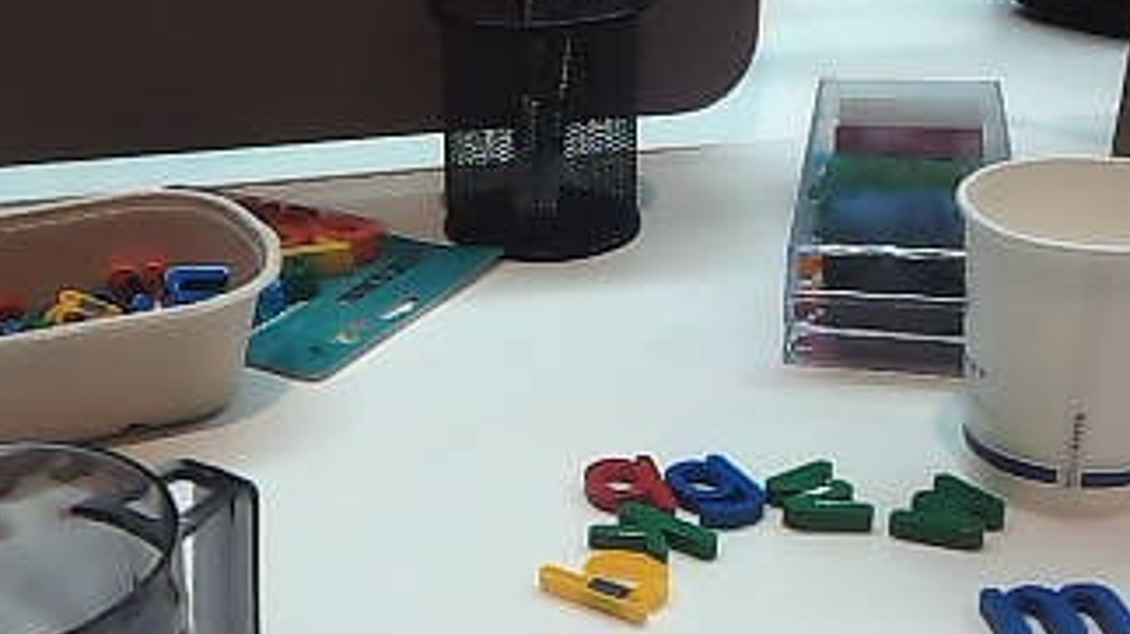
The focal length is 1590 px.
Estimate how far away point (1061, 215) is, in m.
0.457
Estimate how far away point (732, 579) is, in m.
0.428
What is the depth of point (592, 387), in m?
0.537
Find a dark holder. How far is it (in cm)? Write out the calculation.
Position in the image: (544, 124)
Endpoints: (446, 117), (634, 117)
Apparent size = 634 - 446 = 188 px
True size ~ 7.6 cm
Distance from the camera = focal length * true size / apparent size = 1590 * 7.6 / 188 = 64.3 cm
